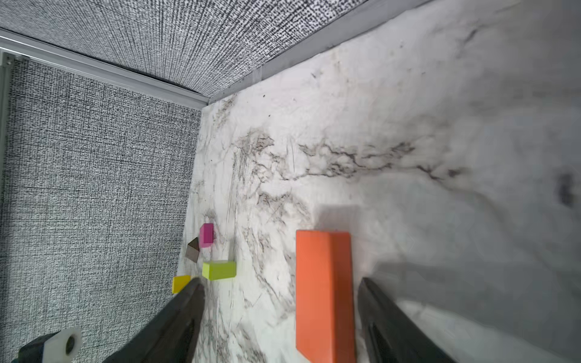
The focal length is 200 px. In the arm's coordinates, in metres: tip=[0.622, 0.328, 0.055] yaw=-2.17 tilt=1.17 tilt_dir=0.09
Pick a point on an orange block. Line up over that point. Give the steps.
Orange block: at (325, 325)
Going straight down, the gripper lands at: (311, 285)
Error right in the picture ≈ 0.008 m
Error up in the picture ≈ -0.015 m
Picture right, in the arm's axes = (cos(yaw), sin(yaw)) = (cos(-2.17), sin(-2.17)) = (-0.564, -0.826)
Picture up, in the arm's axes = (-sin(yaw), cos(yaw)) = (0.826, -0.564)
Move = error right × picture right + error up × picture up = 0.008 × (-0.564, -0.826) + (-0.015) × (0.826, -0.564) = (-0.017, 0.002) m
Target = tip + move = (0.622, 0.328) + (-0.017, 0.002) = (0.605, 0.330) m
Distance to move = √((-0.017)² + 0.002²) = 0.017 m
Lined up already (within 0.02 m)? 0.017 < 0.02, so yes
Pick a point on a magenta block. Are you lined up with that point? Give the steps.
Magenta block: at (206, 231)
Going straight down, the gripper lands at: (311, 285)
Error right in the picture ≈ -0.251 m
Error up in the picture ≈ 0.039 m
Picture right, in the arm's axes = (cos(yaw), sin(yaw)) = (cos(-2.17), sin(-2.17)) = (-0.564, -0.826)
Picture up, in the arm's axes = (-sin(yaw), cos(yaw)) = (0.826, -0.564)
Move = error right × picture right + error up × picture up = -0.251 × (-0.564, -0.826) + 0.039 × (0.826, -0.564) = (0.174, 0.185) m
Target = tip + move = (0.622, 0.328) + (0.174, 0.185) = (0.796, 0.513) m
Distance to move = √(0.174² + 0.185²) = 0.254 m
Lined up (within 0.02 m)? 0.254 ≥ 0.02, so no
